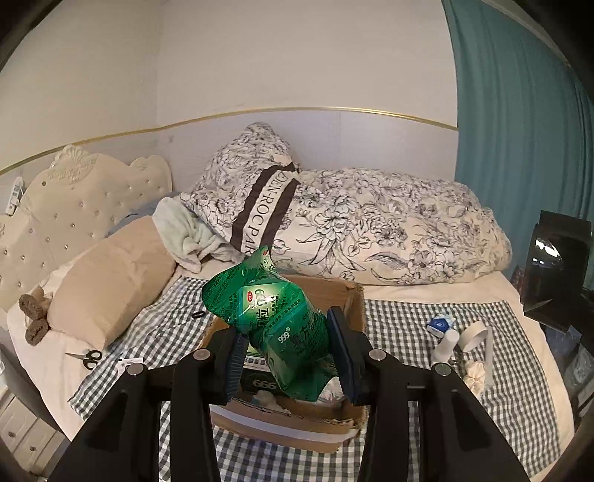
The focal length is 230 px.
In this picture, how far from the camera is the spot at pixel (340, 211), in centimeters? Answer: 66.1 cm
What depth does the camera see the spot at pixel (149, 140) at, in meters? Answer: 1.334 m
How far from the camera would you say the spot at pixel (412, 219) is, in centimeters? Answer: 69.4 cm
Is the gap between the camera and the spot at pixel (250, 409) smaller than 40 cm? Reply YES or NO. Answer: YES
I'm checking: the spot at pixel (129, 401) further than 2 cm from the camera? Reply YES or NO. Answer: YES
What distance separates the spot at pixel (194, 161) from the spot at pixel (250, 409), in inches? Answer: 63.6 in
